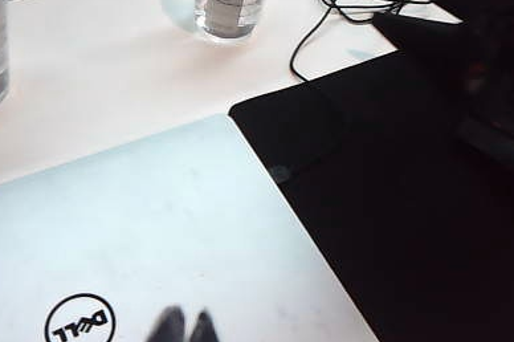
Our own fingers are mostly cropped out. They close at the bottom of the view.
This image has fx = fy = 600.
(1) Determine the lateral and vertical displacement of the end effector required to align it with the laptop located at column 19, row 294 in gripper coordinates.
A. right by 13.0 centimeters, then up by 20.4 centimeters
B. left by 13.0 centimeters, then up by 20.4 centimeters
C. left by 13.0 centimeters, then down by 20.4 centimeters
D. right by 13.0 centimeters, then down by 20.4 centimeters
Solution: C
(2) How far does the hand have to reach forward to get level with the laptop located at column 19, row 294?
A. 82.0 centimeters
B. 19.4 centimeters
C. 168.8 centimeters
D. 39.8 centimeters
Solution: B
